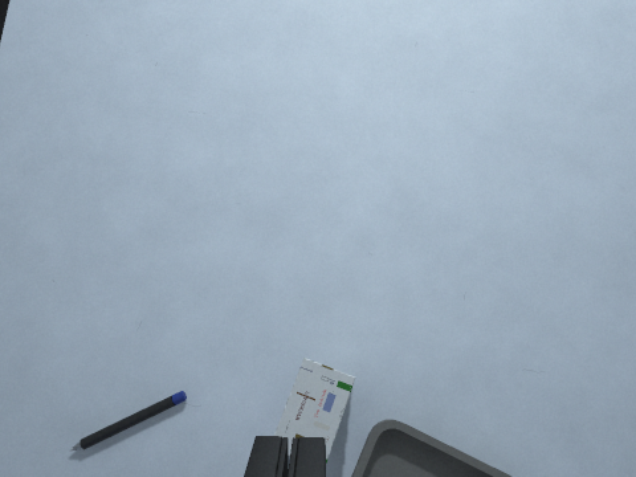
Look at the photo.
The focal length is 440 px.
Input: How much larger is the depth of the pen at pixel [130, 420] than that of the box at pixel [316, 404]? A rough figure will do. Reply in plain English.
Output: The pen at pixel [130, 420] is farther from the camera than the box at pixel [316, 404] by 8 cm.
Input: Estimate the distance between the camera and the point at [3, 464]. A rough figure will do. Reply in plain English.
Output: Along the camera's viewing axis, the point at [3, 464] is 41 cm out.
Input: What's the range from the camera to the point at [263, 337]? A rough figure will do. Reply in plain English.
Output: Along the camera's viewing axis, the point at [263, 337] is 43 cm out.
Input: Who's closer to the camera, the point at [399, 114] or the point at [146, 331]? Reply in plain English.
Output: Measured from the camera, the closer of the point at [399, 114] and the point at [146, 331] is the point at [146, 331].
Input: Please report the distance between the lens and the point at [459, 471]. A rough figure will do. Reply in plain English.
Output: The distance from the camera to the point at [459, 471] is 38 cm.
